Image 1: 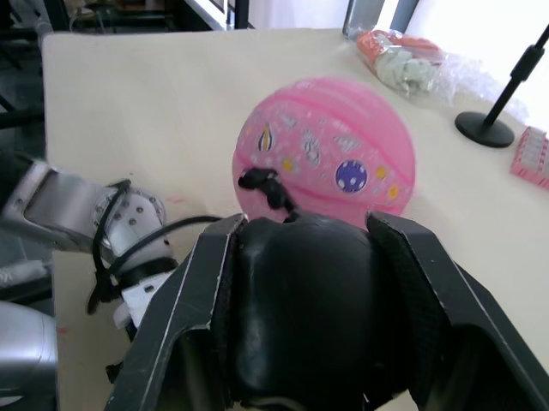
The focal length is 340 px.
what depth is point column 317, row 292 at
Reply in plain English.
Relative to the camera, point column 317, row 292 sits at a depth of 6.7 cm.
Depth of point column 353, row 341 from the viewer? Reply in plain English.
The distance between the lens and point column 353, row 341 is 6.5 cm.
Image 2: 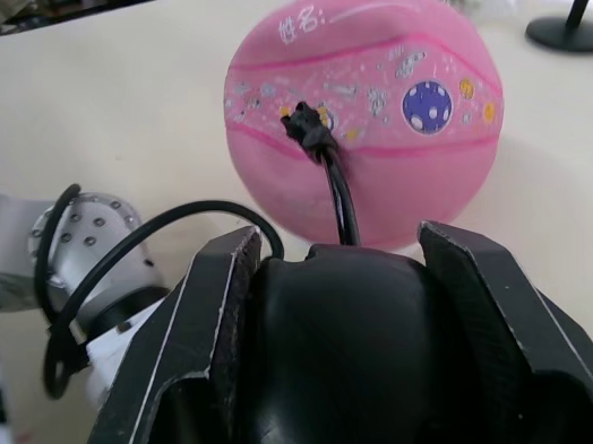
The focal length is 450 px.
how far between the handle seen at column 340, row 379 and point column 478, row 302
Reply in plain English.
Going straight from the handle seen at column 340, row 379 to point column 478, row 302 covers 2.4 cm.
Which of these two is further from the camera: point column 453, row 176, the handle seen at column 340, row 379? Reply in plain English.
Of point column 453, row 176 and the handle seen at column 340, row 379, the more distant from the viewpoint is point column 453, row 176.
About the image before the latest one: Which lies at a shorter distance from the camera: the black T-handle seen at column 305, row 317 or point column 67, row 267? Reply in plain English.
Of the black T-handle seen at column 305, row 317 and point column 67, row 267, nearest the camera position is the black T-handle seen at column 305, row 317.
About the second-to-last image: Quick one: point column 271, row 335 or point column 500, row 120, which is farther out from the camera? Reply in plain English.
Of point column 500, row 120 and point column 271, row 335, the one with the larger depth is point column 500, row 120.
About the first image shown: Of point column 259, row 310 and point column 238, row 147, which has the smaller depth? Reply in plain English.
Depth-wise, of point column 259, row 310 and point column 238, row 147, the nearer is point column 259, row 310.
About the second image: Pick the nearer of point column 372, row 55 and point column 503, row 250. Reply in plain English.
Weighing point column 372, row 55 against point column 503, row 250 for camera distance, the nearer is point column 503, row 250.
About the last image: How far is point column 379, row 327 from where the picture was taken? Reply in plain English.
From the lens, point column 379, row 327 is about 7.0 cm away.
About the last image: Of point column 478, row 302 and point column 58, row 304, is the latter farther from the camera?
yep
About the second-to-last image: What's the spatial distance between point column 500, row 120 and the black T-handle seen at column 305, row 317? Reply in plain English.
The direct distance between point column 500, row 120 and the black T-handle seen at column 305, row 317 works out to 74.2 cm.
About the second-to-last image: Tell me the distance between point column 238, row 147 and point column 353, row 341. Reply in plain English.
distance from point column 238, row 147 to point column 353, row 341 is roughly 26.2 cm
